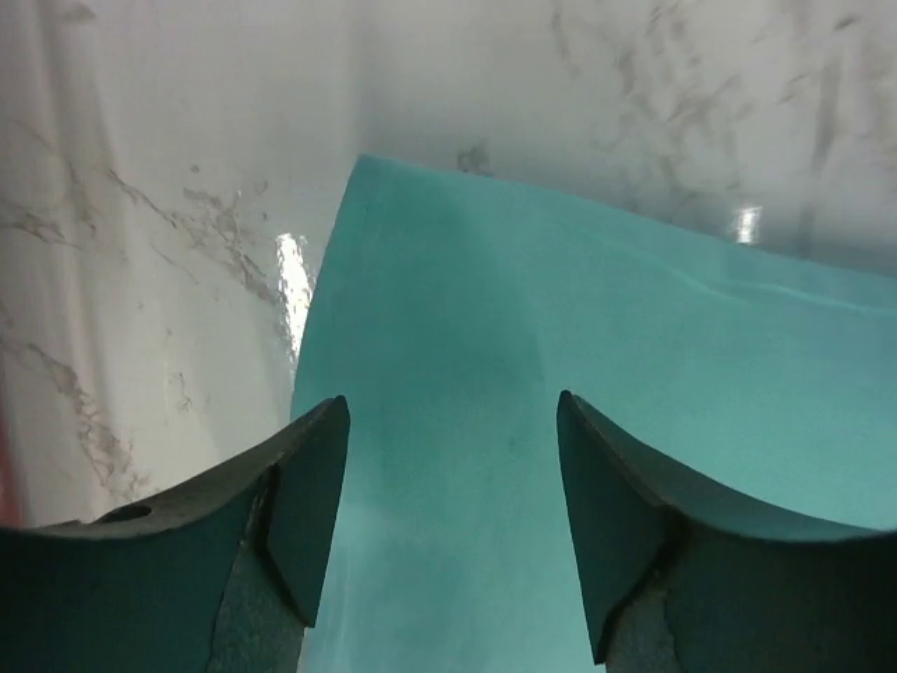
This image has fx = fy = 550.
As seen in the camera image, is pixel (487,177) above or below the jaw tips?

above

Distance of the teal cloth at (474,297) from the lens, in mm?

roughly 232 millimeters

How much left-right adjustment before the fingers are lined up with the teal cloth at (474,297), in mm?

10 millimeters right

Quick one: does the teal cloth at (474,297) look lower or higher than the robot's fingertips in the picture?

higher

